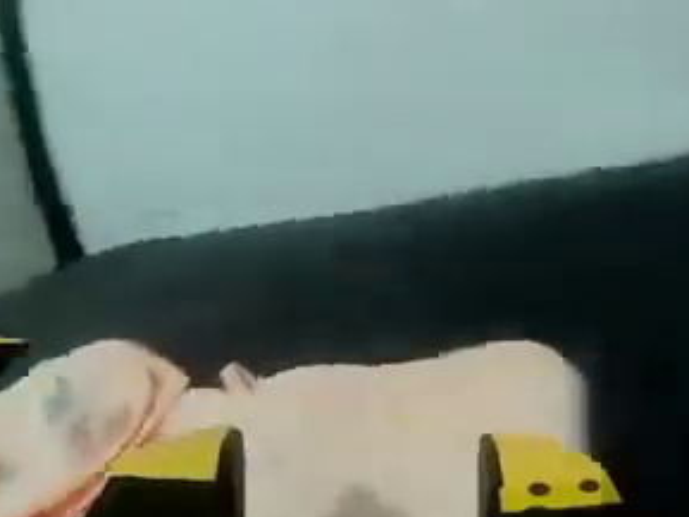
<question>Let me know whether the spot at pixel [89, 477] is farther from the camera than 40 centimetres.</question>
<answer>no</answer>
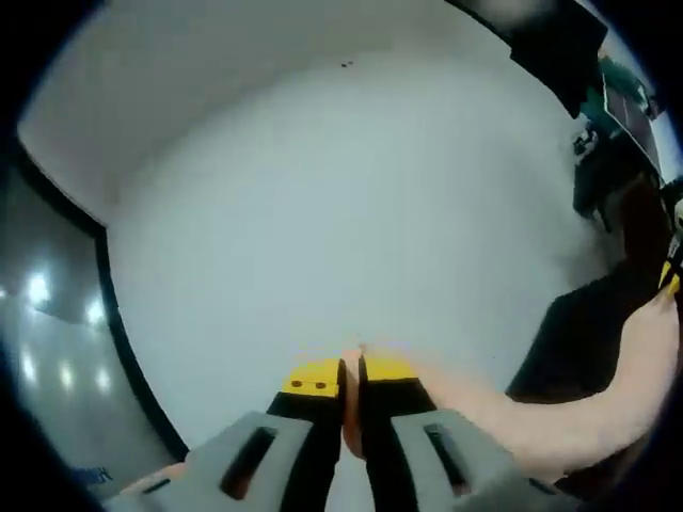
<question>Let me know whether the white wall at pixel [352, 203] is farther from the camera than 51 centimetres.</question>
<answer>yes</answer>
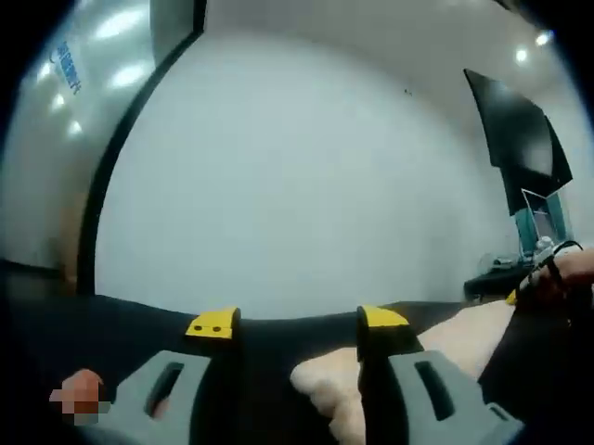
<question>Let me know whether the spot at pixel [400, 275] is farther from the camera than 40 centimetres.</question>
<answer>yes</answer>
